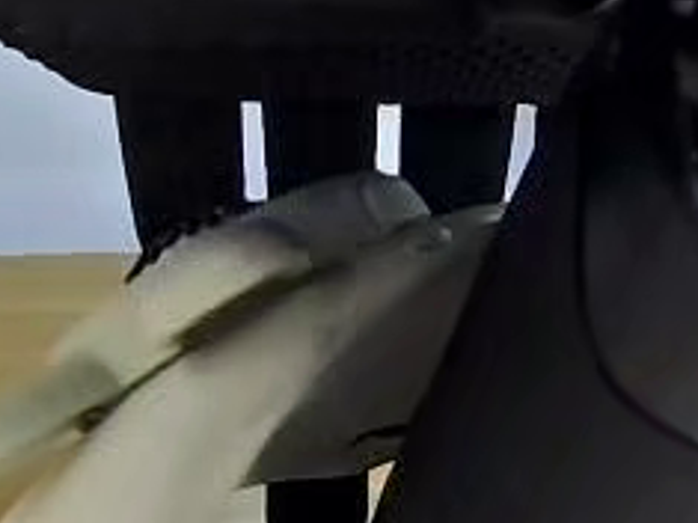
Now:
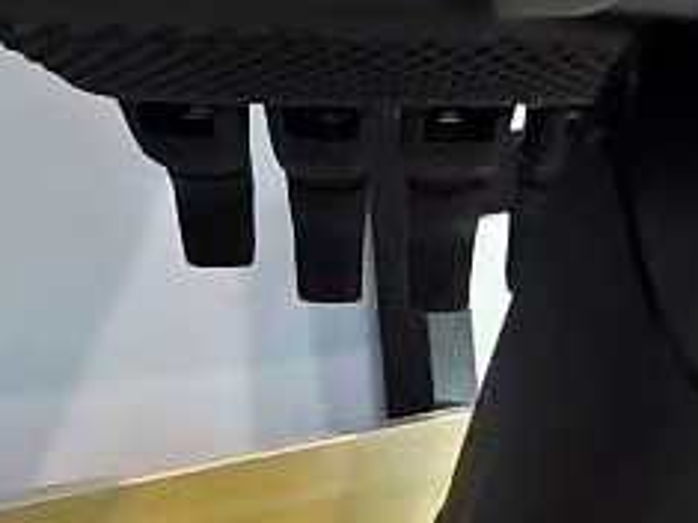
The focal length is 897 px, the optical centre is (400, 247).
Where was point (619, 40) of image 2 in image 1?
on the gripper
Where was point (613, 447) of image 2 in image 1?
on the gripper
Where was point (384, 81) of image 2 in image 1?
on the gripper
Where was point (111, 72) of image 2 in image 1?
on the gripper
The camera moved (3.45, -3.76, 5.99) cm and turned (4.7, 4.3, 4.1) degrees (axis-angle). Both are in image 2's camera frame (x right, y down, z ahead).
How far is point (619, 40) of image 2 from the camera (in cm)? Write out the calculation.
Match in image 1: it moves with the camera, so can't triangulate
Depth ≈ 6.9 cm
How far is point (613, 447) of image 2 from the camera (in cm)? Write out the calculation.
Match in image 1: it moves with the camera, so can't triangulate
Depth ≈ 6.1 cm
